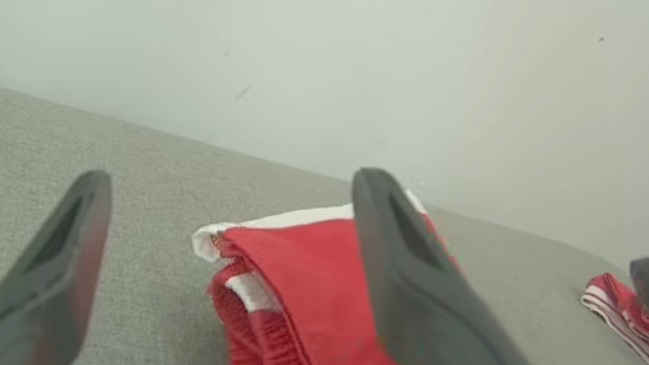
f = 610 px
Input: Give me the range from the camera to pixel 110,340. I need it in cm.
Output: Around 24.8 centimeters.
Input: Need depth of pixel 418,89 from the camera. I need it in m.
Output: Around 0.709 meters.
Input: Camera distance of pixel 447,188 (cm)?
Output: Around 79.7 centimeters.
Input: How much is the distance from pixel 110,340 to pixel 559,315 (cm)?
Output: Around 37.1 centimeters.
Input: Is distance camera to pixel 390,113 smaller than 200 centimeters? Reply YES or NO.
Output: YES.
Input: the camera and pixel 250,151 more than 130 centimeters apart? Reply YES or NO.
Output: NO.
